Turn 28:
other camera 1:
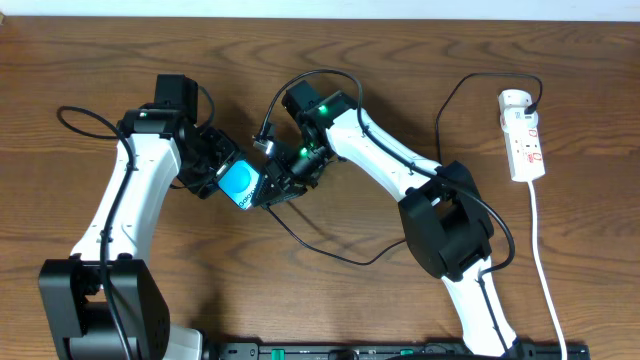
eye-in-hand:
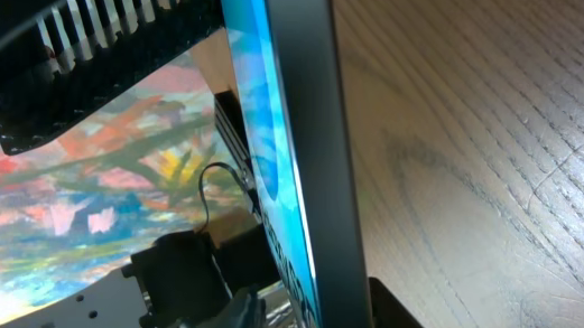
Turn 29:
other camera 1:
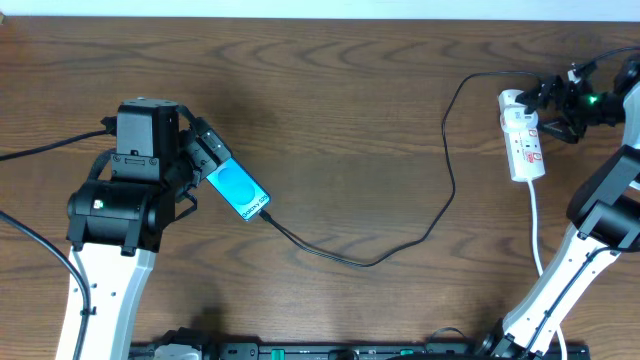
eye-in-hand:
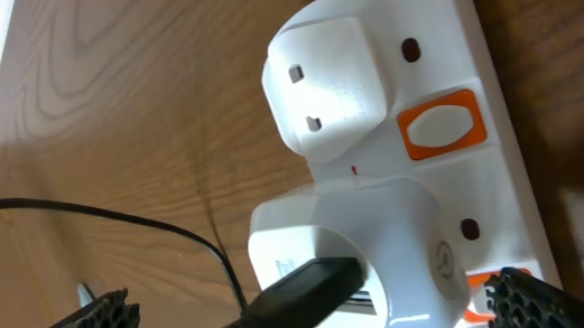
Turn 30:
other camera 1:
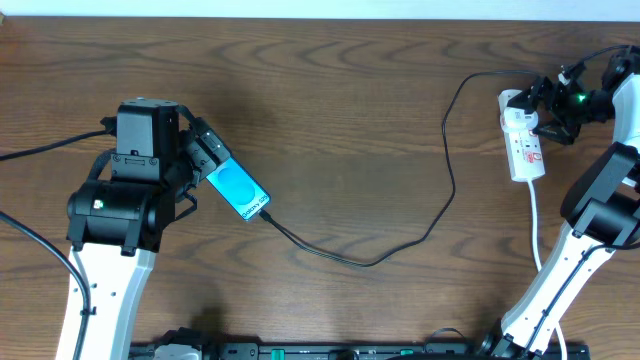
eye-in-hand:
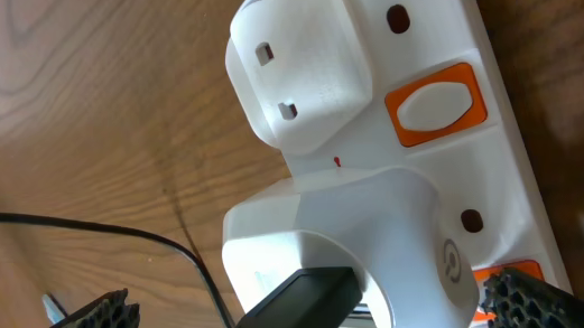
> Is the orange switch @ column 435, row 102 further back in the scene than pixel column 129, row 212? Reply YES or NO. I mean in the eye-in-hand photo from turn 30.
NO
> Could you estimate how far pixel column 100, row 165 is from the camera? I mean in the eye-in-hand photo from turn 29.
approx. 14.4 inches
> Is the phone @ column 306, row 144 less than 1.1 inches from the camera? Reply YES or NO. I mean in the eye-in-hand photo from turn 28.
NO
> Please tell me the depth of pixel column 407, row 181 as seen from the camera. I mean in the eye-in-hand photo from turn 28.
approx. 8.5 inches
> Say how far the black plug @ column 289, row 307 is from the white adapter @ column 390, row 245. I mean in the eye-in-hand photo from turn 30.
approx. 0.9 inches
